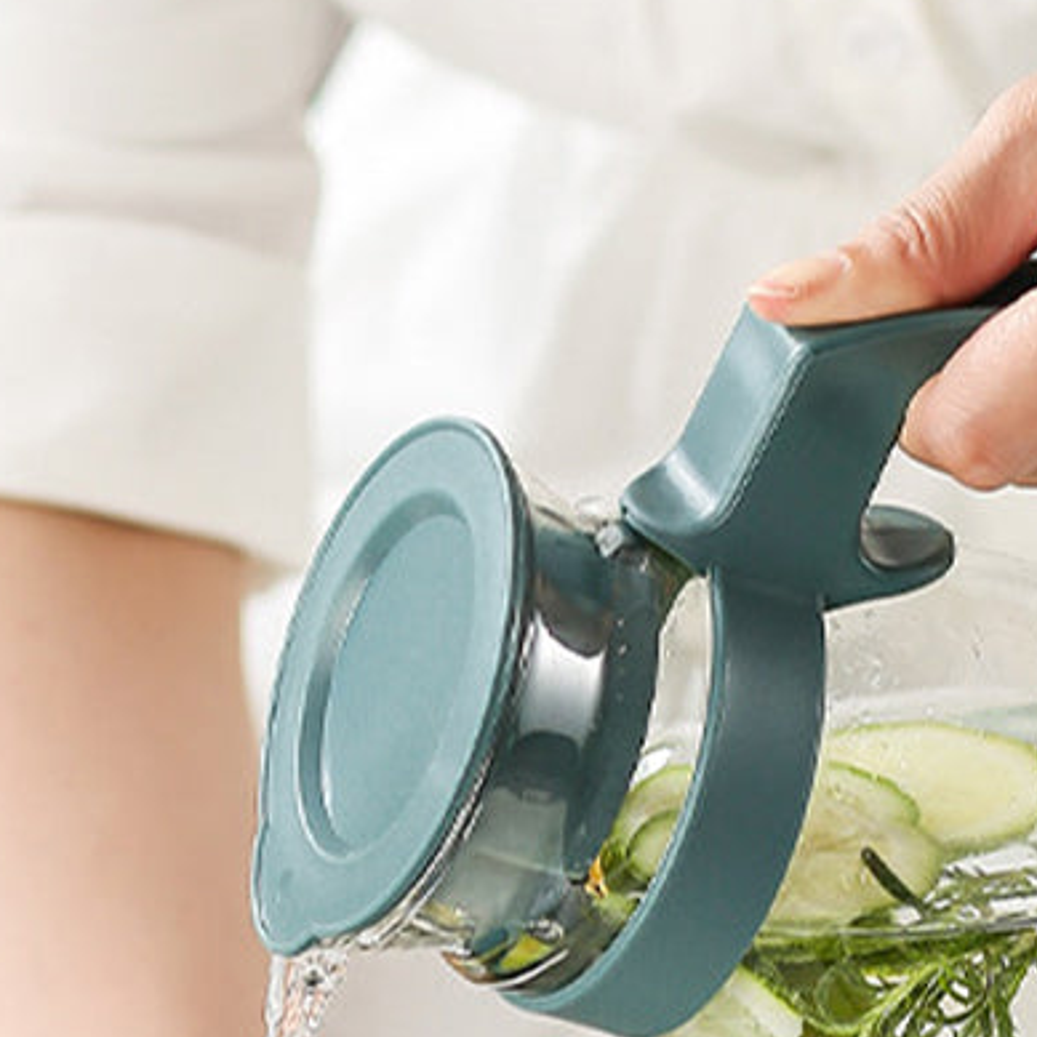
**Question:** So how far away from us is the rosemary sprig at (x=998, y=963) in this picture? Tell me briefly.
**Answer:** Seen from the camera, the rosemary sprig at (x=998, y=963) lies at a depth of 82.0 centimetres.

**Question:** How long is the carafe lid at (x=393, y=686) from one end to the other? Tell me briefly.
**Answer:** Measured along its longest side, the carafe lid at (x=393, y=686) is about 8.1 centimetres.

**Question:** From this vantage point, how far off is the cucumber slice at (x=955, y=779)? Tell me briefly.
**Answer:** Measured from the camera, the cucumber slice at (x=955, y=779) is 80.6 centimetres away.

